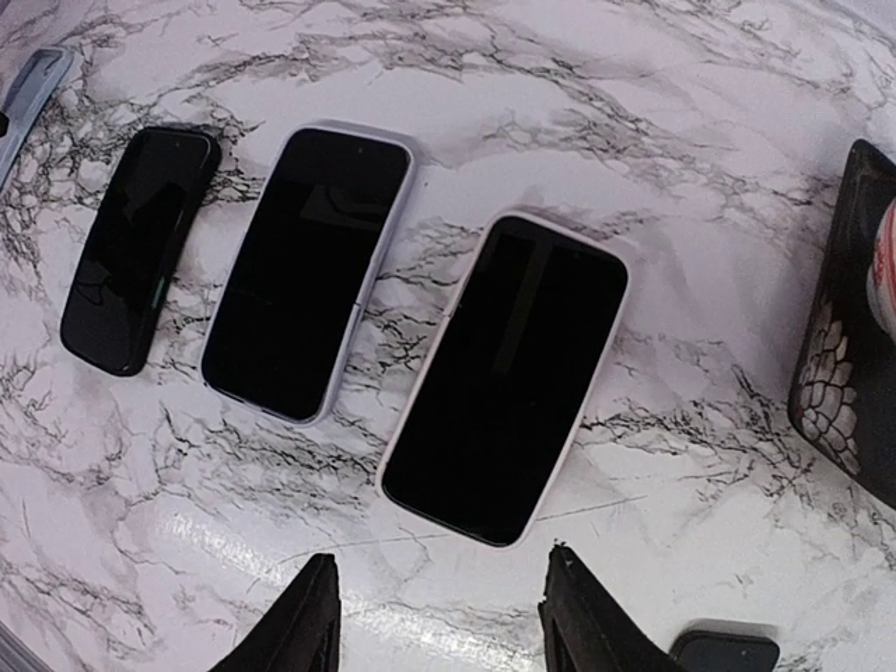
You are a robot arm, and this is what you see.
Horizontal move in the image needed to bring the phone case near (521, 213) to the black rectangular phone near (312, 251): left.
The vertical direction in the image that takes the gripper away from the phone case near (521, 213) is down.
